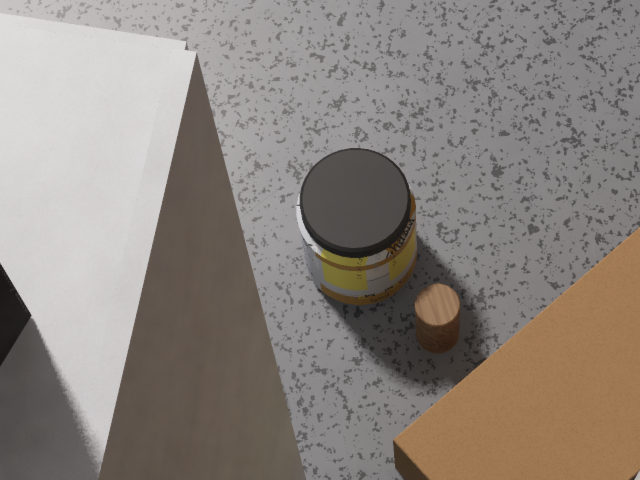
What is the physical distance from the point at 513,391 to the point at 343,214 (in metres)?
0.15

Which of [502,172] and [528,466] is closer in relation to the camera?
[528,466]

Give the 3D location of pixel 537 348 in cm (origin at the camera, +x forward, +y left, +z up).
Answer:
(127.1, -13.3, -6.6)

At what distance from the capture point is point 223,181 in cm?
81.4

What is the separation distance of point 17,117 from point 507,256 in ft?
2.29

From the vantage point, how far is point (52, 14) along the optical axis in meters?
1.45

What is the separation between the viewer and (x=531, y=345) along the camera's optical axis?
1.27 m

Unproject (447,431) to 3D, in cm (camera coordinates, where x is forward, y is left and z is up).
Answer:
(125.6, -7.7, -11.6)

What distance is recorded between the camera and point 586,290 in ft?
4.21

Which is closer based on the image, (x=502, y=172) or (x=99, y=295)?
(x=99, y=295)

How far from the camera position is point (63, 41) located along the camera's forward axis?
2.362ft

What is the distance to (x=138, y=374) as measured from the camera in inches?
27.74

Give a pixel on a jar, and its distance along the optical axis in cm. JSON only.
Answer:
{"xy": [357, 226], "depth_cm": 127.2}

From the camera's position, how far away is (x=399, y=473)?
132.3 centimetres

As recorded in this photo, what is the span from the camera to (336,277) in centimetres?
131.2

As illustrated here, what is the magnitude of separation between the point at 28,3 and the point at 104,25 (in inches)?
2.25

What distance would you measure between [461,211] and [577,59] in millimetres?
136
